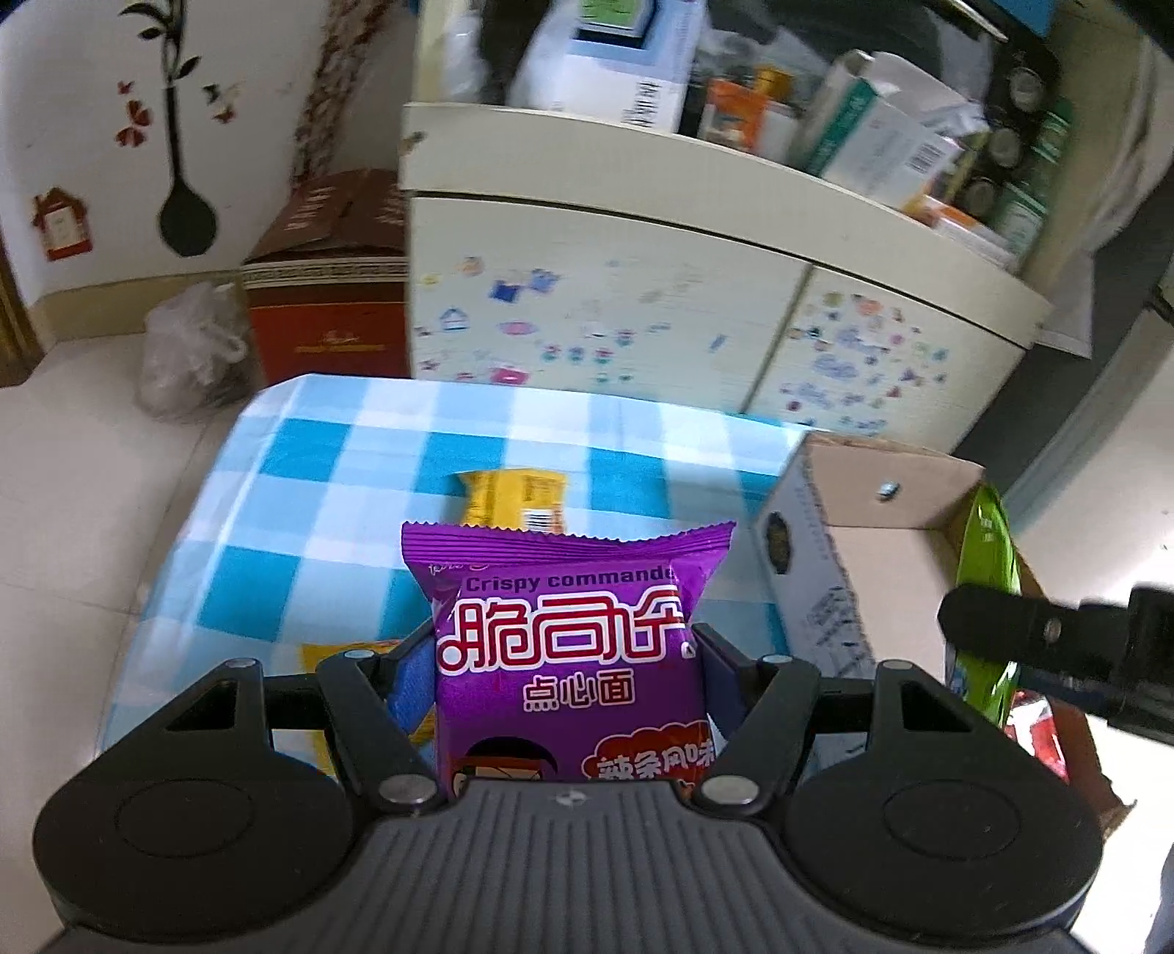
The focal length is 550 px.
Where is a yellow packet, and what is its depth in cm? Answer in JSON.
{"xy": [523, 498], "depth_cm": 31.5}
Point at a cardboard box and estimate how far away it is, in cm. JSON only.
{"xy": [323, 276], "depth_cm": 48.5}
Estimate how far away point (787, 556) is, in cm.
30.4
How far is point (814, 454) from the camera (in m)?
0.298
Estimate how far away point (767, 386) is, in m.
0.407
